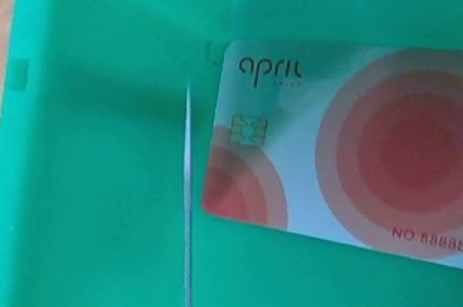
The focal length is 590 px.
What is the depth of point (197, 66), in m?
0.174
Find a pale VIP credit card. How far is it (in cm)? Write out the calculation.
Location: (399, 151)
Opposite edges: (356, 245), (393, 49)
Apparent size = sqrt((393 - 356)^2 + (245 - 49)^2) = 199 px
Real size: about 5.3 cm
Depth = focal length * real size / apparent size = 590 * 5.3 / 199 = 15.7 cm
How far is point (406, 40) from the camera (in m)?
0.148
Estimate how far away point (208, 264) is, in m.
0.186
